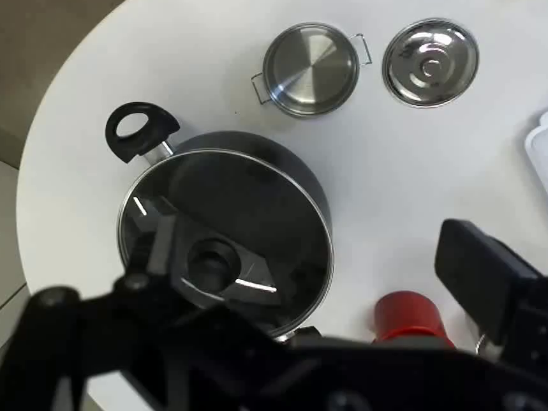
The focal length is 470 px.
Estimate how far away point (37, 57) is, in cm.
148.5
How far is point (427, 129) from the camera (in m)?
0.530
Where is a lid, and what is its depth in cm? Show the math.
Location: (430, 57)
Edges: (430, 19), (430, 106)
Size in the image = 106 - 19 = 87 px
True size ≈ 9.2 cm
Depth = focal length · true size / size in the image = 470 · 9.2 / 87 = 49.7 cm
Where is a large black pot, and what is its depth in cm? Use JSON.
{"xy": [232, 185], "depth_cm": 49.9}
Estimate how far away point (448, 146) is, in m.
0.530
